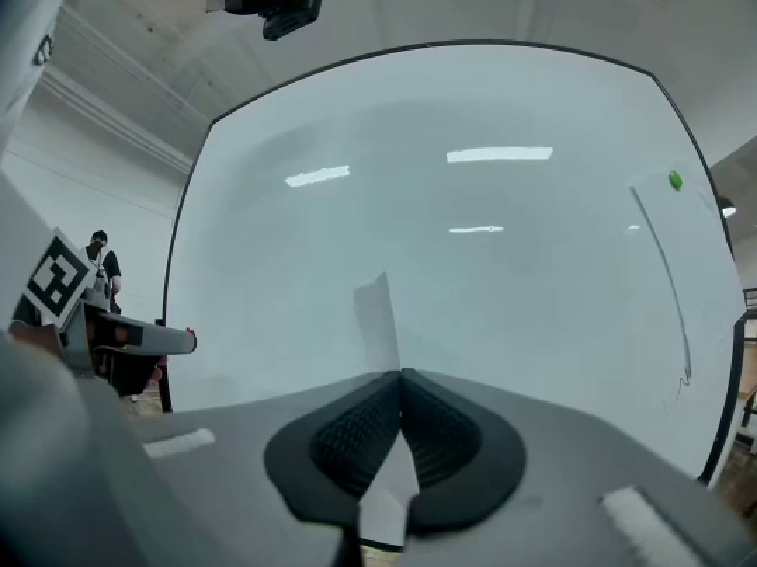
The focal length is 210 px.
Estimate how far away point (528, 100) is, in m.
0.24
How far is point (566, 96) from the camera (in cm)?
22.8
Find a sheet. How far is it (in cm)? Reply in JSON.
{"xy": [377, 316], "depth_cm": 23.1}
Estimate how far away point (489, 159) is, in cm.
23.6
